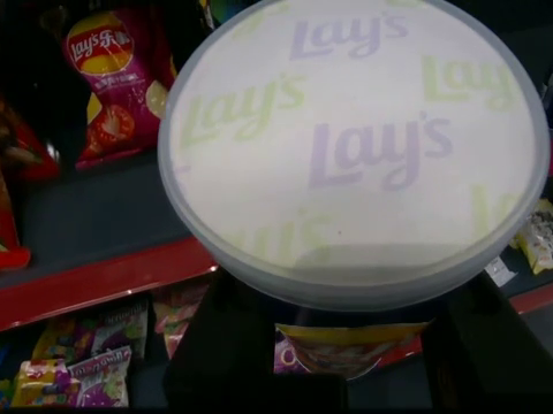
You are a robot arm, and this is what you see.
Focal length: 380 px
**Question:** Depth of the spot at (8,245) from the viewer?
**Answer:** Approx. 38.4 cm

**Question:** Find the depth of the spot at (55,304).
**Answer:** Approx. 37.6 cm

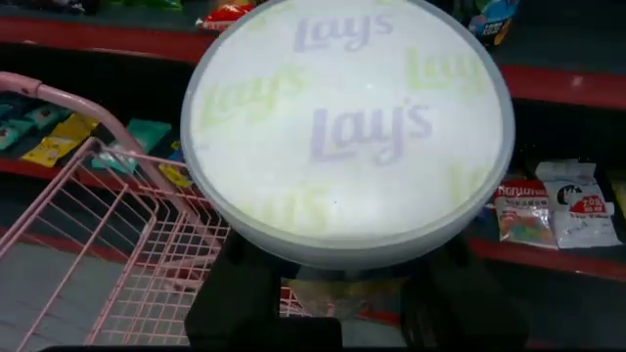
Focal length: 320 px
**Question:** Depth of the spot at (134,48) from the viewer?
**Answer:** Approx. 52.5 cm

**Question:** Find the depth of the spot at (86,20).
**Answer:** Approx. 55.2 cm

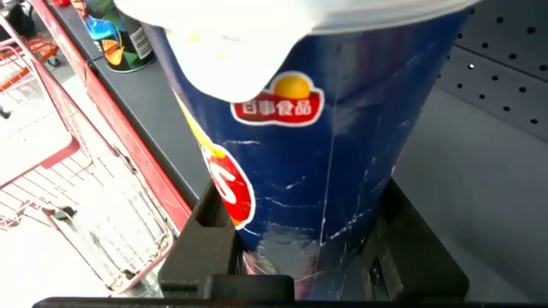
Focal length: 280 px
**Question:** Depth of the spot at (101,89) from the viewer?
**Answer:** Approx. 36.0 cm

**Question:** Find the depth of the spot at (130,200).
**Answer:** Approx. 124.9 cm

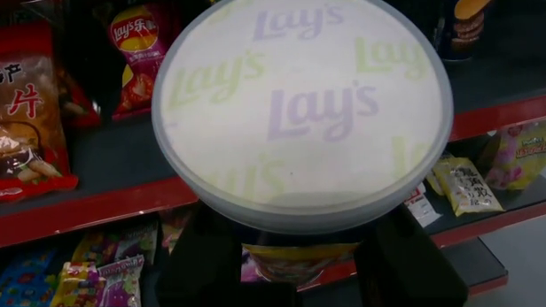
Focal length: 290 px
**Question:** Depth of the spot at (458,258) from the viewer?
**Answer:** Approx. 109.5 cm

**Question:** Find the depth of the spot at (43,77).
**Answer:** Approx. 41.8 cm

